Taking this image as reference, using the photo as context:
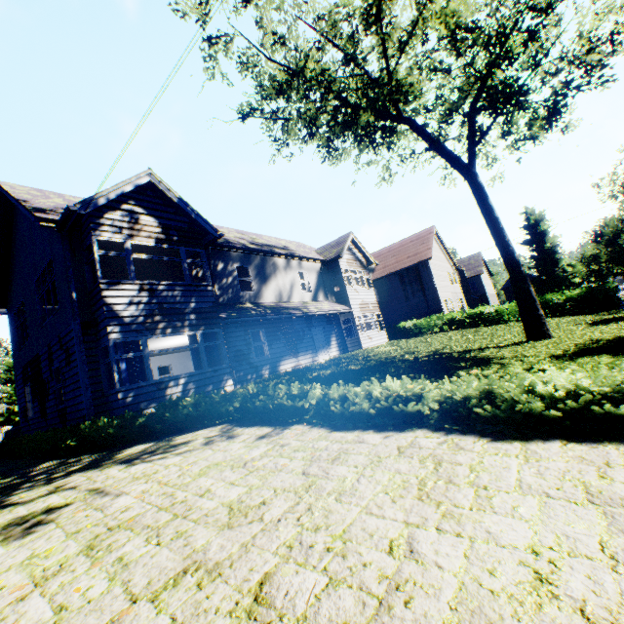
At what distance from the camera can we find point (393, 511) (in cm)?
286

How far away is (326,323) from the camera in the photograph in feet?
68.2

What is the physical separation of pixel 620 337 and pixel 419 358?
5734 mm

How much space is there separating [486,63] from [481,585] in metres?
19.6

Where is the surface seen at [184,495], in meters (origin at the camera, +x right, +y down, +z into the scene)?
(-1.61, 2.32, 3.94)

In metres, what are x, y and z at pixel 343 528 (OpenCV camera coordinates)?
(0.28, 1.90, 2.73)

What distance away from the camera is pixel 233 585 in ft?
7.54

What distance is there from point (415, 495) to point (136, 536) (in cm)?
285

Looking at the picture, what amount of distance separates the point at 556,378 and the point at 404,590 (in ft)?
12.2

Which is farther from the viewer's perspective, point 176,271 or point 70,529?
point 176,271

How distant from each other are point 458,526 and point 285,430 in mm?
3978

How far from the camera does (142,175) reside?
1152 cm

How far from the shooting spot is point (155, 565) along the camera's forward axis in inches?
105

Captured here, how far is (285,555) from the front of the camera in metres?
2.52

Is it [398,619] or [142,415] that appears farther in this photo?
[142,415]

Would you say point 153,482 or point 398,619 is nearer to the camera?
point 398,619

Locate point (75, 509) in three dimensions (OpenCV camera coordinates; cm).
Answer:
(-311, 260, 411)

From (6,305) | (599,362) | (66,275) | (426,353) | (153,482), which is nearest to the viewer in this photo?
(153,482)

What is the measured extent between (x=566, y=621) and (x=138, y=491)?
4679mm

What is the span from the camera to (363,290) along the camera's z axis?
23719 millimetres

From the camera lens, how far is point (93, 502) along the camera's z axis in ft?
13.9

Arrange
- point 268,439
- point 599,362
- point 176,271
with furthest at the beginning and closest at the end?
1. point 176,271
2. point 599,362
3. point 268,439

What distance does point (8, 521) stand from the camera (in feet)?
13.5
